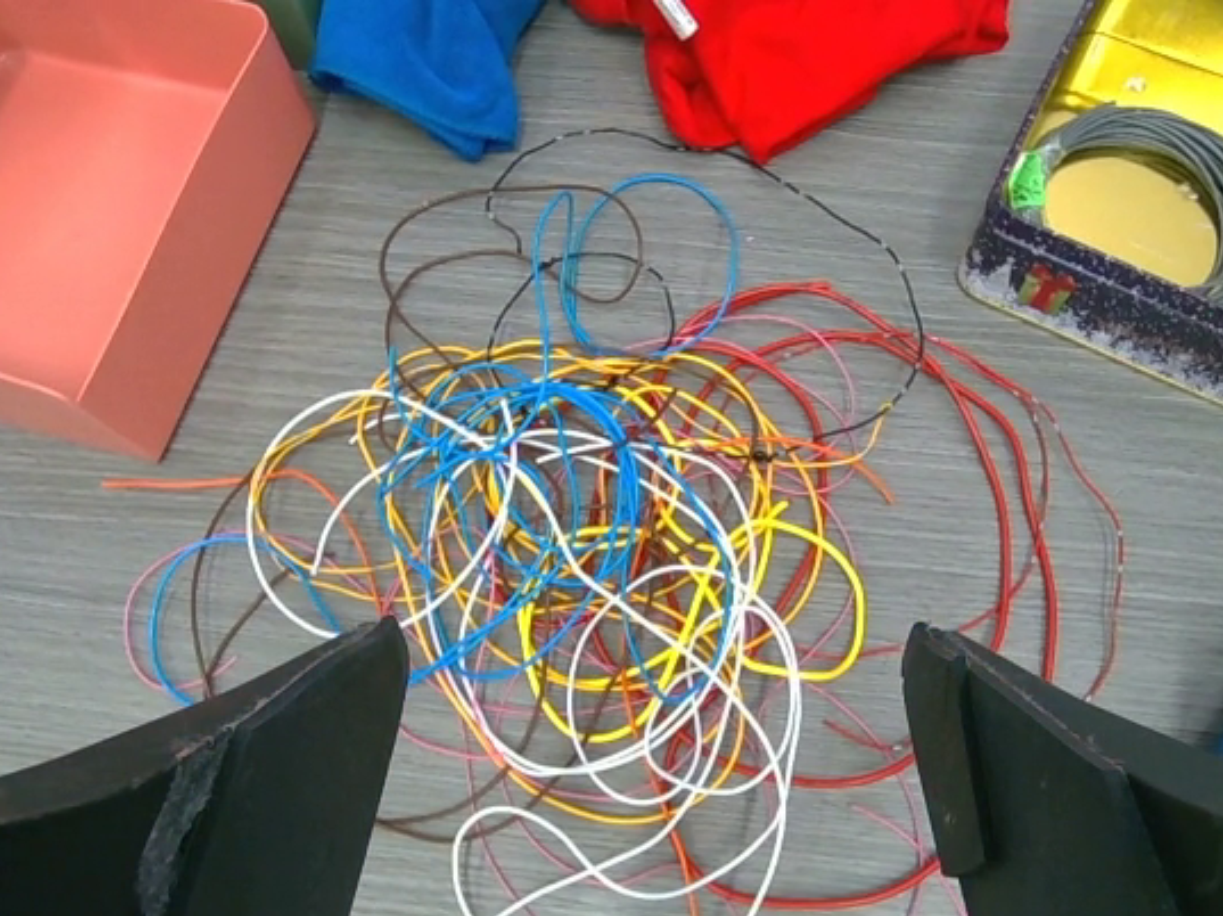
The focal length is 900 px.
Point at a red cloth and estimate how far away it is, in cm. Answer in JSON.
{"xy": [770, 69], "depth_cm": 40.4}
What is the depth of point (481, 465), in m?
0.369
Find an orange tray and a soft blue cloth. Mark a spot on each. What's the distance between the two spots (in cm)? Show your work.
Orange tray: at (124, 137), depth: about 43.1 cm
Soft blue cloth: at (431, 58), depth: about 39.9 cm
Offset in the image plane: about 16.1 cm
Depth offset = 43.1 - 39.9 = 3.2 cm
Straight-line distance = sqrt(offset in the image plane^2 + depth offset^2) = sqrt(16.1^2 + 3.2^2) = 16.4 cm
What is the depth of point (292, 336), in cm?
39.9
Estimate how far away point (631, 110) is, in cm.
43.4
